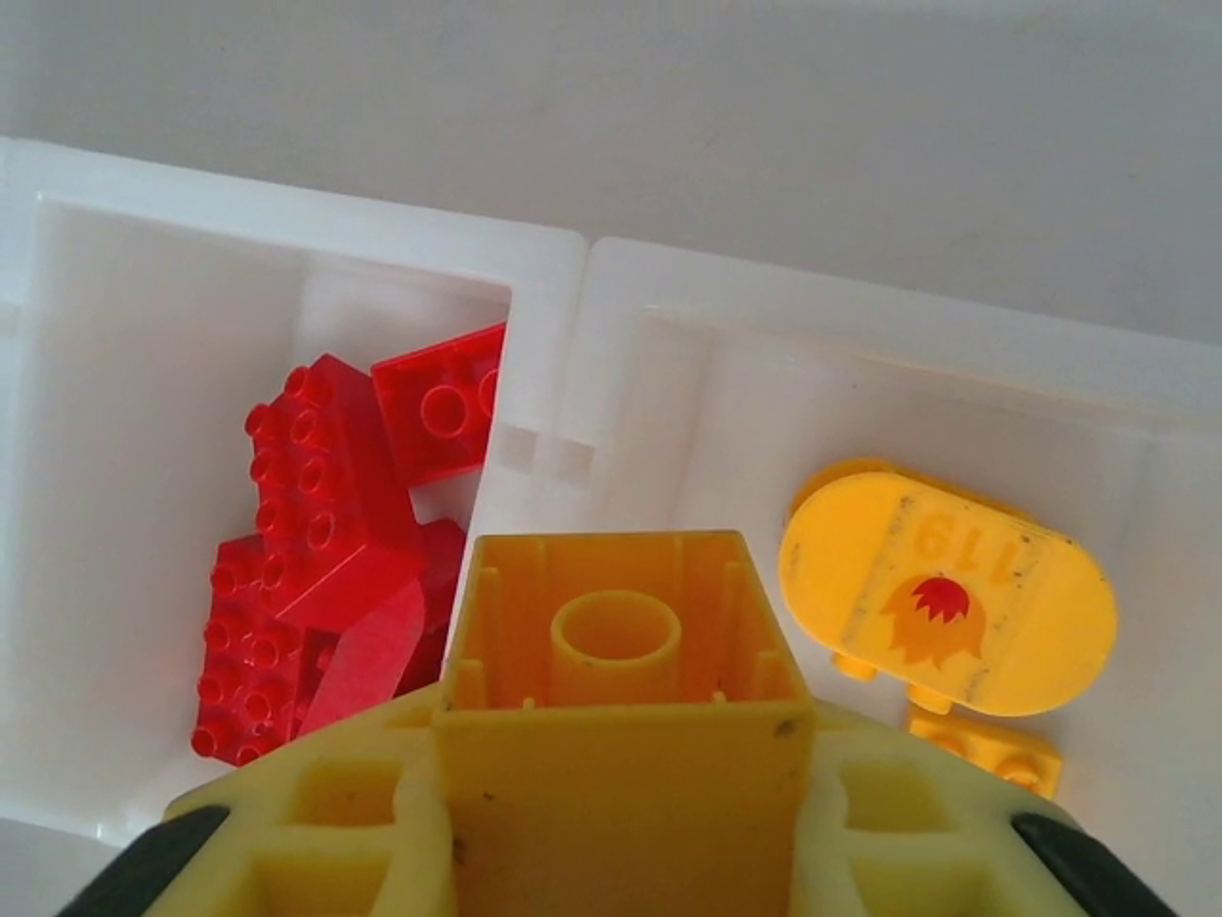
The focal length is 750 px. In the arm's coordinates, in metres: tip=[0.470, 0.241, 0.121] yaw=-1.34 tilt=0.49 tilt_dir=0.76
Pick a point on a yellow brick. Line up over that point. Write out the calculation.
Yellow brick: at (615, 690)
Going straight down, the gripper lands at: (719, 571)
Error right in the picture ≈ 0.004 m
Error up in the picture ≈ 0.011 m, ignoring height (the point only appears below the landing spot because of the viewpoint)
Picture right, in the arm's axes = (cos(yaw), sin(yaw)) = (cos(-1.34), sin(-1.34)) = (0.229, -0.973)
Picture up, in the arm's axes = (-sin(yaw), cos(yaw)) = (0.973, 0.229)
Move = error right × picture right + error up × picture up = 0.004 × (0.229, -0.973) + 0.011 × (0.973, 0.229) = (0.012, -0.001) m
Goal = tip + move = (0.470, 0.241) + (0.012, -0.001) = (0.482, 0.240) m
Length of the move = √(0.012² + (-0.001)²) = 0.012 m
Already lined up (within 0.02 m)? 0.012 < 0.02, so yes
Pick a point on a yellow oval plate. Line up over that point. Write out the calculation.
Yellow oval plate: at (946, 595)
Going straight down, the gripper lands at: (719, 571)
Error right in the picture ≈ 0.047 m
Error up in the picture ≈ 0.004 m
Picture right, in the arm's axes = (cos(yaw), sin(yaw)) = (cos(-1.34), sin(-1.34)) = (0.229, -0.973)
Picture up, in the arm's axes = (-sin(yaw), cos(yaw)) = (0.973, 0.229)
Move = error right × picture right + error up × picture up = 0.047 × (0.229, -0.973) + 0.004 × (0.973, 0.229) = (0.015, -0.045) m
Goal = tip + move = (0.470, 0.241) + (0.015, -0.045) = (0.485, 0.196) m
Length of the move = √(0.015² + (-0.045)²) = 0.047 m
Already lined up (within 0.02 m)? 0.047 ≥ 0.02, so no
